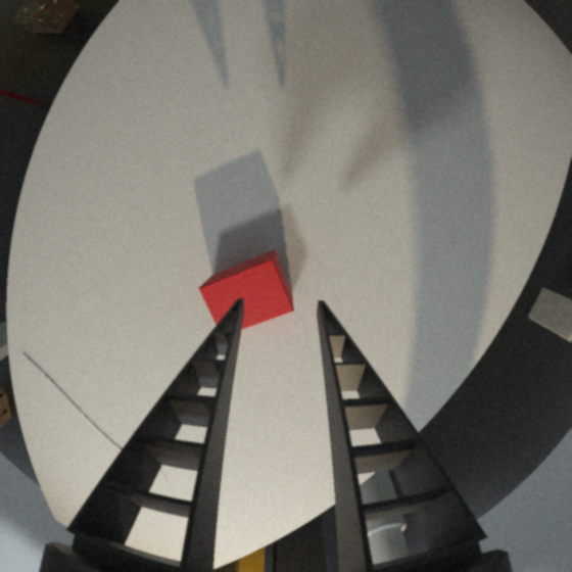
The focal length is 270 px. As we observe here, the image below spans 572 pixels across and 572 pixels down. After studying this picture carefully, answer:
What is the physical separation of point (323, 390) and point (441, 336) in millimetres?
134

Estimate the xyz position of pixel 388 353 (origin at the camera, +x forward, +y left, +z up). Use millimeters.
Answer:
(245, -100, -66)

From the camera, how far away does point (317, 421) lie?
0.267 metres

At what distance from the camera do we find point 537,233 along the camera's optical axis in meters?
0.210

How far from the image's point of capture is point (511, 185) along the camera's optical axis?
19.7cm

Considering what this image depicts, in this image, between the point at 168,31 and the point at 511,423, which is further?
the point at 511,423

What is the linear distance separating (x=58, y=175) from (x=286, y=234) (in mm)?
247

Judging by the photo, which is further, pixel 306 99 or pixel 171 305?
pixel 171 305

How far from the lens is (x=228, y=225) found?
21.1 centimetres

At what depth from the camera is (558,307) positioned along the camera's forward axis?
101.6 centimetres

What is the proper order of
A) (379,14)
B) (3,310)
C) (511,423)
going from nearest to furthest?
(379,14), (3,310), (511,423)

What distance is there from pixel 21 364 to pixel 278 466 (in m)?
0.408

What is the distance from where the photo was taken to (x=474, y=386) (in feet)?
4.469

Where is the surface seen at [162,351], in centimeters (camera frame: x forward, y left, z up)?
(24.3, 12.2, -6.5)

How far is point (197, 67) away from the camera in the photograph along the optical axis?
0.563 feet

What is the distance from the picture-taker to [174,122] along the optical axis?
18.6cm

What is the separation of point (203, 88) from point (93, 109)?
0.390 feet
